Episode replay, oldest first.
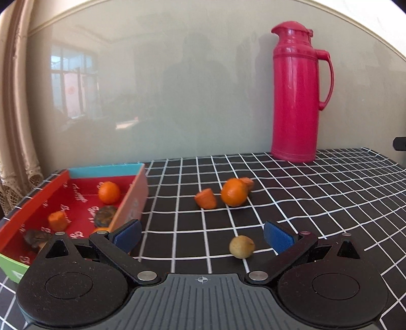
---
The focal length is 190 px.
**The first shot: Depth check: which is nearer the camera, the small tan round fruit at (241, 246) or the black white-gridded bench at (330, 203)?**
The small tan round fruit

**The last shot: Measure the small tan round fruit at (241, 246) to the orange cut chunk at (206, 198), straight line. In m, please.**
0.112 m

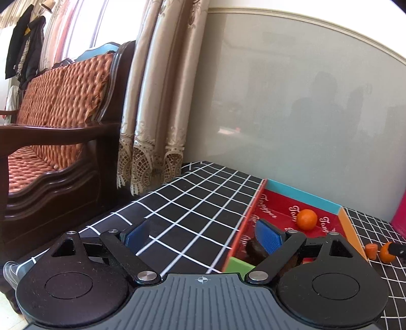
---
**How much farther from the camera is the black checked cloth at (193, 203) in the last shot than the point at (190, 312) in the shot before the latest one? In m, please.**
0.268 m

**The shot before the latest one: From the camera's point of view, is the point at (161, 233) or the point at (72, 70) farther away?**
The point at (72, 70)

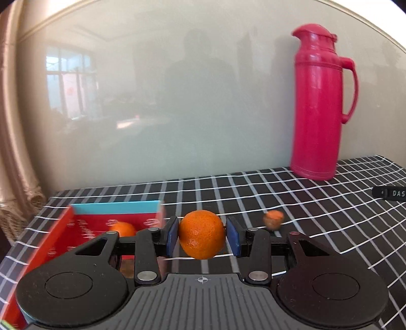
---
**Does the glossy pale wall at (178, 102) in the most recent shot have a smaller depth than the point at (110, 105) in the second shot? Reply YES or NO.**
YES

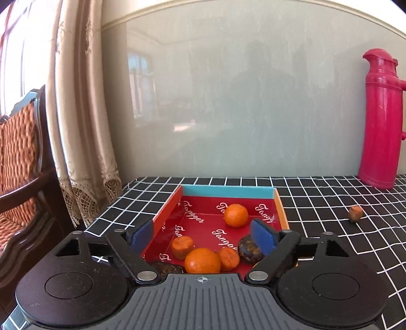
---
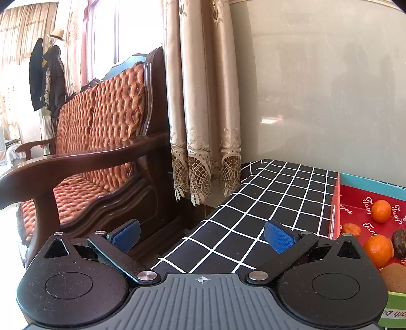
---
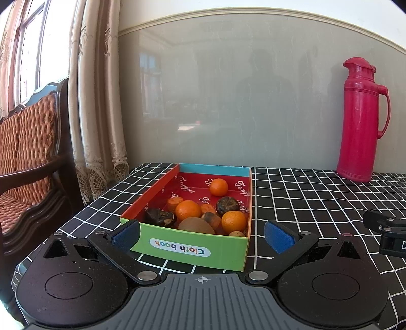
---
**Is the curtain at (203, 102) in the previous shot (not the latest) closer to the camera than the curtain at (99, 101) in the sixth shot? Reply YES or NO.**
YES

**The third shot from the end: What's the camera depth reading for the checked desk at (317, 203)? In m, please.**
0.329 m

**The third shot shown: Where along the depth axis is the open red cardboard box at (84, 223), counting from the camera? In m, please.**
0.268 m

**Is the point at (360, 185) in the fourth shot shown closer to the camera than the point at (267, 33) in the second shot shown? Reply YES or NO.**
YES

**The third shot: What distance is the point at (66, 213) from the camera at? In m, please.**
0.234 m

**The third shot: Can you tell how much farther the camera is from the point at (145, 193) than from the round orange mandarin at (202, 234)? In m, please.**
0.278 m

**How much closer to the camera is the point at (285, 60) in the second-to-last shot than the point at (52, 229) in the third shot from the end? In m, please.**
0.067 m

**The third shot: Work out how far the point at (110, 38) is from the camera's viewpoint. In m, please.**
0.326 m

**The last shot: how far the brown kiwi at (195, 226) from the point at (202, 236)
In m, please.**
0.040 m

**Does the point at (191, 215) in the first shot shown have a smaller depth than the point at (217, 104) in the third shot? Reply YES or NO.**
YES

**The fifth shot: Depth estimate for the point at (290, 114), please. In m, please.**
0.464 m

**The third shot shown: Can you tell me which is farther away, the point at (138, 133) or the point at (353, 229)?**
The point at (138, 133)

